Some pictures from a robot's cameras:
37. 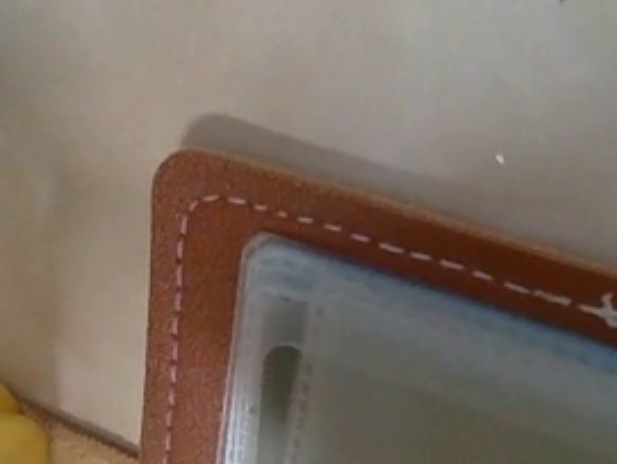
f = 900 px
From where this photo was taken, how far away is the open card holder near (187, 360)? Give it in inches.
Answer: Roughly 3.8 inches.
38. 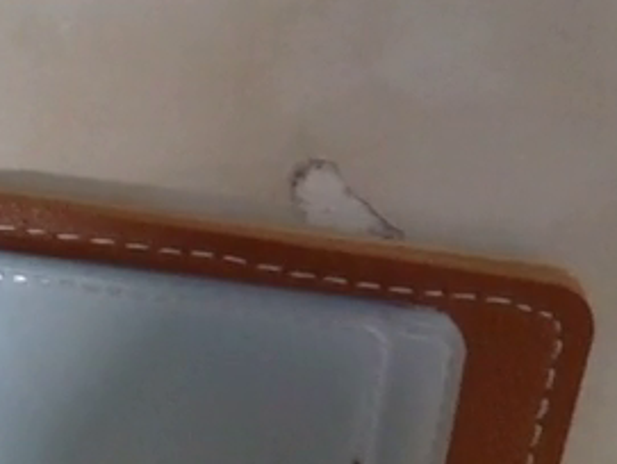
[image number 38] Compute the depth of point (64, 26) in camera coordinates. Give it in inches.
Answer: Roughly 3.2 inches.
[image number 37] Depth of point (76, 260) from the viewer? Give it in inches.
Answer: Approximately 4.0 inches.
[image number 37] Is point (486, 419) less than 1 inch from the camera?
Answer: No
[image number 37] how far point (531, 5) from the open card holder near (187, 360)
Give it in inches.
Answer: About 2.0 inches apart.
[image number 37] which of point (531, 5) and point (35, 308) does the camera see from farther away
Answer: Point (35, 308).
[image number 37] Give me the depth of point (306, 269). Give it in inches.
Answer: It's 3.3 inches away.
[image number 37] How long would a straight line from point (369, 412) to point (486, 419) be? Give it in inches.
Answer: My estimate is 0.5 inches.
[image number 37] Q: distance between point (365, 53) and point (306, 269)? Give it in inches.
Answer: That's roughly 0.8 inches.
